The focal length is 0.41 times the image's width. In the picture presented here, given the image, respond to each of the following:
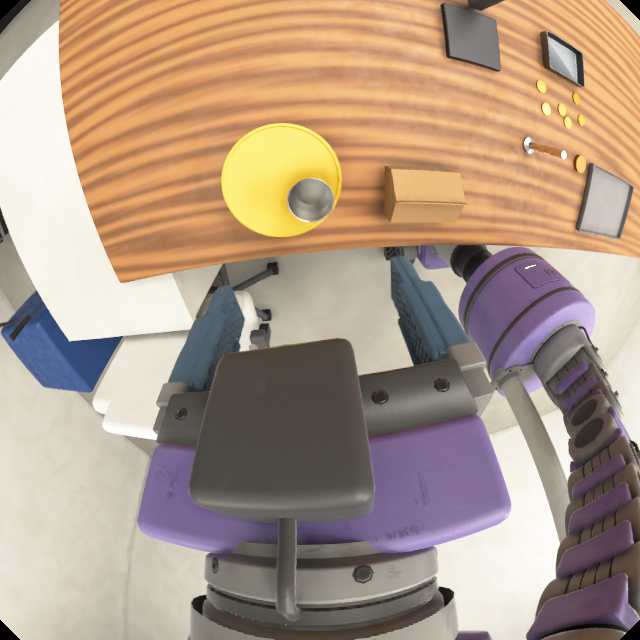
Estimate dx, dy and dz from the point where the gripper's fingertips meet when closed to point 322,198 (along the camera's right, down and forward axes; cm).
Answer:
(0.9, -18.4, 25.1)

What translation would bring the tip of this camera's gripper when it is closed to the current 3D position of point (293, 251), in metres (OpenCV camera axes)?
(-0.059, -0.146, 0.461)

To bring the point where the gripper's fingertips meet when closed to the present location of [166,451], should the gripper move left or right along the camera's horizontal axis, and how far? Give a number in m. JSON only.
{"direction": "left", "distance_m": 0.040}

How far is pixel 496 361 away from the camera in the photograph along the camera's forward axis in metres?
0.51

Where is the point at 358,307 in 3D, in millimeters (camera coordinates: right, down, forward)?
(255, -83, 1735)

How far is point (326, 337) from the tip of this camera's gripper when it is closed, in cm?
174.9

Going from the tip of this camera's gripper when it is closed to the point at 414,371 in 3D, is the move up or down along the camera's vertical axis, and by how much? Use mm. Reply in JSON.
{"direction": "down", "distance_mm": 33}

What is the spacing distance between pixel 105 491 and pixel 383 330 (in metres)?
4.44

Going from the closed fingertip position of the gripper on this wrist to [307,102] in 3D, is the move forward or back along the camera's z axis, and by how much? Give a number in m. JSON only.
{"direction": "forward", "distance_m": 0.240}

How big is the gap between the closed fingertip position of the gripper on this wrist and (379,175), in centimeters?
47.4

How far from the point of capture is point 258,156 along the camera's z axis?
36.4 centimetres

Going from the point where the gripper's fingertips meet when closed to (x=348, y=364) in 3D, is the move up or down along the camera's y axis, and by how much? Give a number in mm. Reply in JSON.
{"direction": "down", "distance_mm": 27}

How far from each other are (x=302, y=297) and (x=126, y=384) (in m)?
1.17

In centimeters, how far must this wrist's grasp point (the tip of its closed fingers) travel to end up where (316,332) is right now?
171.0

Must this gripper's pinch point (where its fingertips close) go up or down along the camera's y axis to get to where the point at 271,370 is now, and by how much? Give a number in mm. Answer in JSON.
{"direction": "down", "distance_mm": 28}

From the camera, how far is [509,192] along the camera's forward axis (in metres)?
0.51

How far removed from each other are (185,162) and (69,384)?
1.41 meters

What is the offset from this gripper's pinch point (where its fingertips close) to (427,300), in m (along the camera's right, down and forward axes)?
(0.052, 0.010, -0.048)

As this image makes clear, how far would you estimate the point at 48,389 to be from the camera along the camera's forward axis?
193.8 centimetres

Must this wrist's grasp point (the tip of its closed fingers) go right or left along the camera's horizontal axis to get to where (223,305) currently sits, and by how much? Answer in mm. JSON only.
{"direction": "left", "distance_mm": 48}
